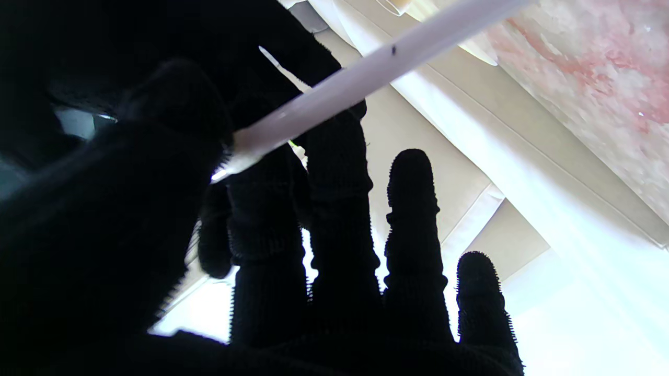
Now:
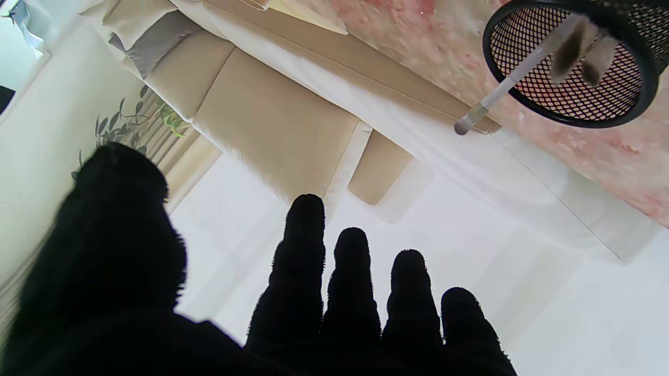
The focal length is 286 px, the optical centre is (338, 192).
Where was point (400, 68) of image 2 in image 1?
[560, 128]
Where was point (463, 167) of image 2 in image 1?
[616, 280]
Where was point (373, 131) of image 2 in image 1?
[504, 201]
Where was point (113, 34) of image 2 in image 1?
hidden
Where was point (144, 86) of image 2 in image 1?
hidden
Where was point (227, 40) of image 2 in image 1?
[353, 47]
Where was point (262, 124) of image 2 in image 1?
[372, 155]
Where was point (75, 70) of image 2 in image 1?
hidden
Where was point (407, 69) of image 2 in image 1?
[569, 132]
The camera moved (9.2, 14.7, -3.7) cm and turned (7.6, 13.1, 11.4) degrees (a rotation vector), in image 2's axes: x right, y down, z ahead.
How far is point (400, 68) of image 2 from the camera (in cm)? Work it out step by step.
Same point in image 1: (560, 128)
Lens distortion: small
With the camera's turn undone = (560, 128) rotated by (-7.6, -13.1, -11.4) degrees = (456, 142)
Parallax in y = 142 - 68 = 74 px
Pixels from centre = 142 - 192 = -50 px
Depth = (focal length · move down - pixels from centre · move ahead) / parallax = (286 · 14.7 - (-50) · (-3.7)) / 74 = (4204.2 - 185) / 74 = 4019.2 / 74 = 54.3 cm
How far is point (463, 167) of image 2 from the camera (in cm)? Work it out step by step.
Same point in image 1: (616, 280)
Lens distortion: small
With the camera's turn undone = (616, 280) rotated by (-7.6, -13.1, -11.4) degrees = (530, 260)
Parallax in y = 260 - 167 = 93 px
Pixels from centre = 260 - 192 = 68 px
Depth = (focal length · move down - pixels from centre · move ahead) / parallax = (286 · 14.7 - 68 · (-3.7)) / 93 = (4204.2 - (-251.6)) / 93 = 4455.8 / 93 = 47.9 cm
